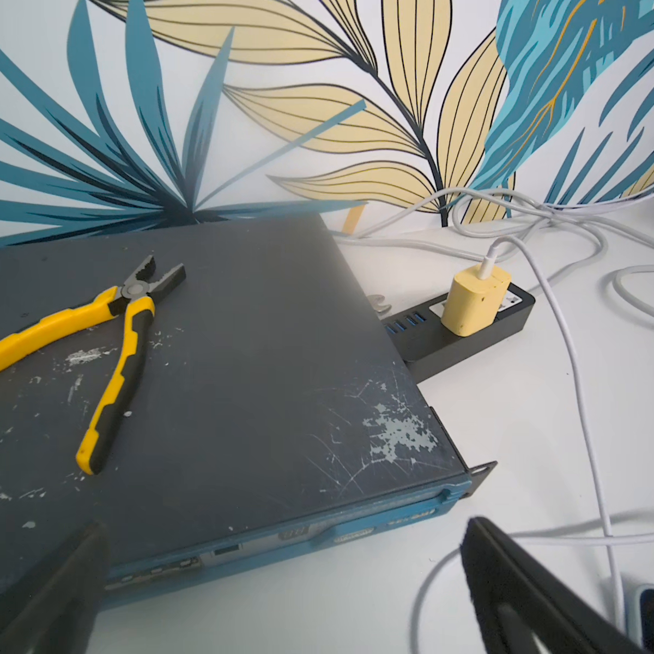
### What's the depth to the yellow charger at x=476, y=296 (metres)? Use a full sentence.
Measured from the camera, the yellow charger at x=476, y=296 is 0.273 metres away.

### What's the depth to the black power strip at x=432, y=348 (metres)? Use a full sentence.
Measured from the camera, the black power strip at x=432, y=348 is 0.290 metres away.

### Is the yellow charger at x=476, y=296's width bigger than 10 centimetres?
no

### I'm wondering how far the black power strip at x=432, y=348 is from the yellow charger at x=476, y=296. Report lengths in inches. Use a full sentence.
The actual distance between the yellow charger at x=476, y=296 and the black power strip at x=432, y=348 is close to 1.9 inches.

